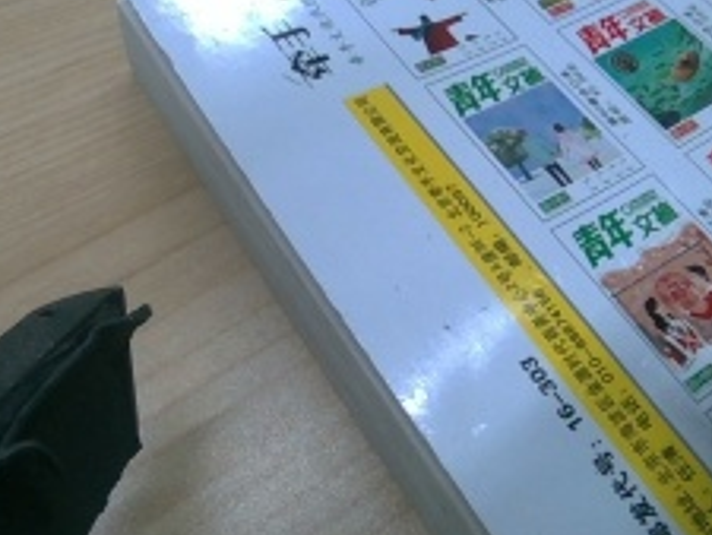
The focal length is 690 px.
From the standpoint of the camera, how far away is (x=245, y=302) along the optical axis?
12.8cm

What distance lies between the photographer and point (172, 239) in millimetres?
133

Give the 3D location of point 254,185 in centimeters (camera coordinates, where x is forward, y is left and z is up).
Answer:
(11.1, 1.6, 1.3)

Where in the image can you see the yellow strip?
(536, 327)

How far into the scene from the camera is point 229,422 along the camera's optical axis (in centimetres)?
11.7

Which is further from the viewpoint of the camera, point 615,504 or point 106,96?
point 106,96

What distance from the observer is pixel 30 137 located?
0.143 m

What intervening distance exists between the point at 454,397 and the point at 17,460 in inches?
2.22

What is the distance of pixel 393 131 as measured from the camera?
12.1 centimetres

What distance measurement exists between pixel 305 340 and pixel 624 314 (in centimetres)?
5.4

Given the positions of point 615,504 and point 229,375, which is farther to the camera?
point 229,375

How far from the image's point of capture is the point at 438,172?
117 mm

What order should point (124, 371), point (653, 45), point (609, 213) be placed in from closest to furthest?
point (124, 371) < point (609, 213) < point (653, 45)

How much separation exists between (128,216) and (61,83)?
3.9cm

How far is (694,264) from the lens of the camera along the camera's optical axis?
11.3 cm

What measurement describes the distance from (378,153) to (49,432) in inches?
2.74

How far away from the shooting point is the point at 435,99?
0.412 feet

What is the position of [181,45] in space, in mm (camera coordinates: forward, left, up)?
(125, 32, 40)
